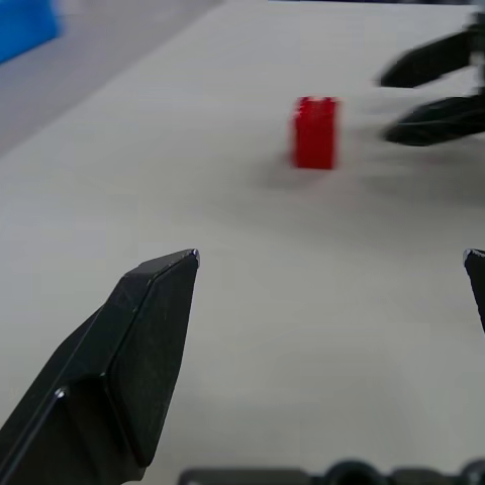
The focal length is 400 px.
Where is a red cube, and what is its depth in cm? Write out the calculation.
Pixel: (316, 130)
Edges: (313, 169), (316, 97)
Span in pixels = √((316 - 313)² + (169 - 97)²) = 72 px
Actual span ≈ 4.7 cm
Depth = focal length × actual span / span in pixels = 400 × 4.7 / 72 = 26.1 cm
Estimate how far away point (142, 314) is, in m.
0.069
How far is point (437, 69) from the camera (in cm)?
30.4
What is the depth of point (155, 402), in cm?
7.2
